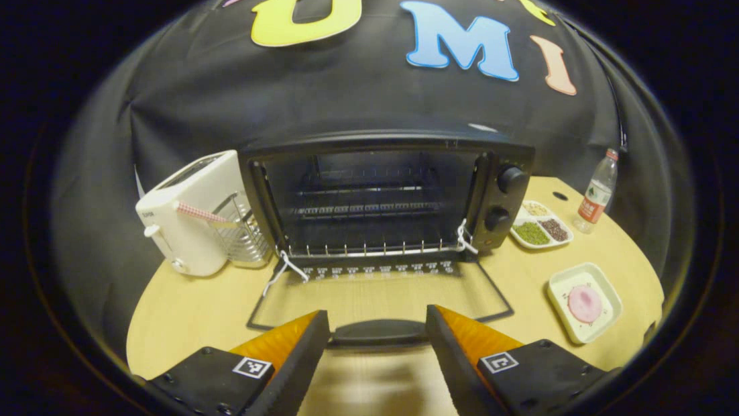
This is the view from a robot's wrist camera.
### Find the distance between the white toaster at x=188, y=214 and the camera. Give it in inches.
8.5 inches

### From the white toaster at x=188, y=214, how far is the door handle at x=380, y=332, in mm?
299 millimetres

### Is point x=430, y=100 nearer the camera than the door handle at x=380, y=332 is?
No

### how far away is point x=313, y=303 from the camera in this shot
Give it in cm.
24.4 centimetres

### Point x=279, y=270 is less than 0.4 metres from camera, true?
Yes

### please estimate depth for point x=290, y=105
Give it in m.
0.434 metres

